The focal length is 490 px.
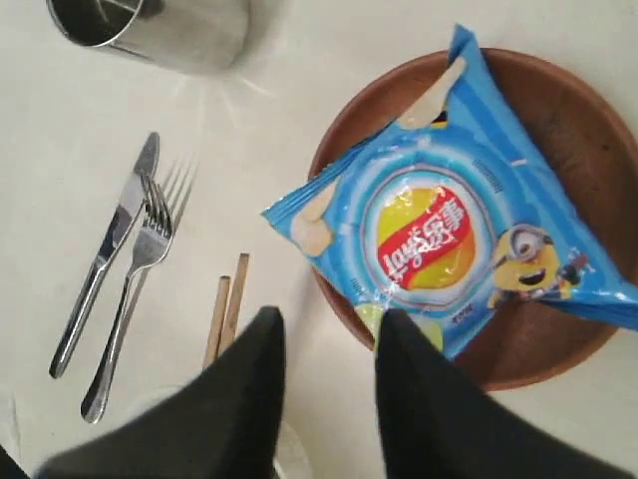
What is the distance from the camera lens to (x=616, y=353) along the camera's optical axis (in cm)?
20.8

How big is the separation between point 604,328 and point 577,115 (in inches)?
3.41

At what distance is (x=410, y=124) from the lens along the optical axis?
0.20 m

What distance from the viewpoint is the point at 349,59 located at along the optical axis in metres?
0.25

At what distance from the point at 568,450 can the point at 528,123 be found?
0.576ft

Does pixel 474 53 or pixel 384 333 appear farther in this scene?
pixel 474 53

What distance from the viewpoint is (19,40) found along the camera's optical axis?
36.0cm

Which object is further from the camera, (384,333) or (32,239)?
(32,239)

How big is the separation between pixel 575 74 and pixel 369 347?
0.508 feet

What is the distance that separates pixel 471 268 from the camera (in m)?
0.18

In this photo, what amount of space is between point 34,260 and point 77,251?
0.161 ft

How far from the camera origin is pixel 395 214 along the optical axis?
19.8 centimetres

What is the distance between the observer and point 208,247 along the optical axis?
30.0cm

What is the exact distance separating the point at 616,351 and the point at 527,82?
0.12m

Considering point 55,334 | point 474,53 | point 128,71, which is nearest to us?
point 474,53

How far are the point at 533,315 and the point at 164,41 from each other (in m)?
0.21

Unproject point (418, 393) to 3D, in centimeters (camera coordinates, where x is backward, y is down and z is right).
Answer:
(-7.9, 2.8, 1.6)

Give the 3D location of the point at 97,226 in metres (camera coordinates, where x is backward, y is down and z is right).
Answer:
(-0.341, 0.004, -0.152)

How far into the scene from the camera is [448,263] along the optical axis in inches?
7.36

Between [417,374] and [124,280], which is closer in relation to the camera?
[417,374]

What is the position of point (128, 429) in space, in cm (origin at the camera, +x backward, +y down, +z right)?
(-6.5, 2.8, -2.5)

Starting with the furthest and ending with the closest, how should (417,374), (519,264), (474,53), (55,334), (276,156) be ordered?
(55,334)
(276,156)
(474,53)
(519,264)
(417,374)

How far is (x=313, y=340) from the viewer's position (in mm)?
272
